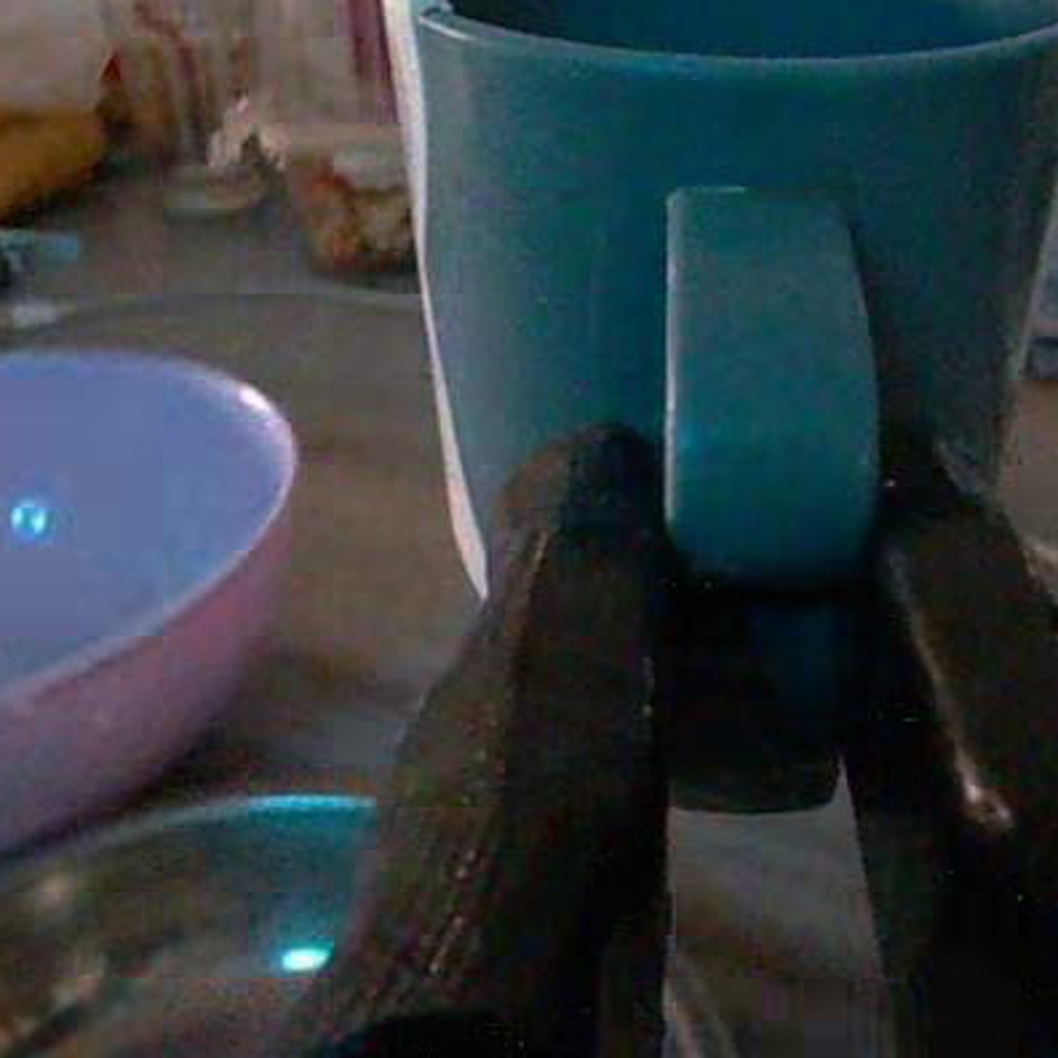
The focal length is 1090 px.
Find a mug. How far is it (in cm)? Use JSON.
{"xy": [733, 169], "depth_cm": 9.0}
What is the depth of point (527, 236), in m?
0.101
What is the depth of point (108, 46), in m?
0.634
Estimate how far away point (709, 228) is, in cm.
8.8
